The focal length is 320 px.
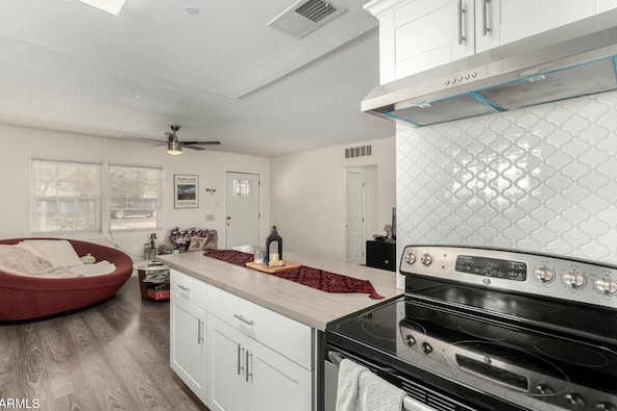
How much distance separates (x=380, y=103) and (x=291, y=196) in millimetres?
6093

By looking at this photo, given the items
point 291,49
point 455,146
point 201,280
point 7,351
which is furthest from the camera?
point 7,351

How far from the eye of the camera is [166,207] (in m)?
5.94

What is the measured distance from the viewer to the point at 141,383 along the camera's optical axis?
2243mm

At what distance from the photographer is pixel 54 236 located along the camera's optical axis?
4802 millimetres

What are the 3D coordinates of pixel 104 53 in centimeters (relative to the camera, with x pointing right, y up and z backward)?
(-149, 111, -225)

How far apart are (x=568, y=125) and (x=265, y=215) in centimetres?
693

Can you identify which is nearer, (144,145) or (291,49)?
(291,49)

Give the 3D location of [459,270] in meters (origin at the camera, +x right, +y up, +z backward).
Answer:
(0.57, -0.25, -1.23)

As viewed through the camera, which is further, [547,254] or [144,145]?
[144,145]

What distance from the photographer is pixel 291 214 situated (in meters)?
7.25

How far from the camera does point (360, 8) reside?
71.0 inches

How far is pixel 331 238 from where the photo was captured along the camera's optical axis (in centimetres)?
639

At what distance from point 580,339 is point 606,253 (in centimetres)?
32

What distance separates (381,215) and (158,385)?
4599 mm

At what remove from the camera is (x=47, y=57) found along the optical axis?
2.34m

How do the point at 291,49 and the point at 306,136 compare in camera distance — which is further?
the point at 306,136

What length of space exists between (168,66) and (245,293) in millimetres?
2014

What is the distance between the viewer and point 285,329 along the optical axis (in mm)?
1281

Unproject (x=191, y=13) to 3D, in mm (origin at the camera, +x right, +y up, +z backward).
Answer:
(-682, 1119, -1807)

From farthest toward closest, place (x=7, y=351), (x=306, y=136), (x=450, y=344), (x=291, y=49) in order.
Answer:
1. (x=306, y=136)
2. (x=7, y=351)
3. (x=291, y=49)
4. (x=450, y=344)

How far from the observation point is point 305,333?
1.19 meters

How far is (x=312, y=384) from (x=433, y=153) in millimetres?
1130
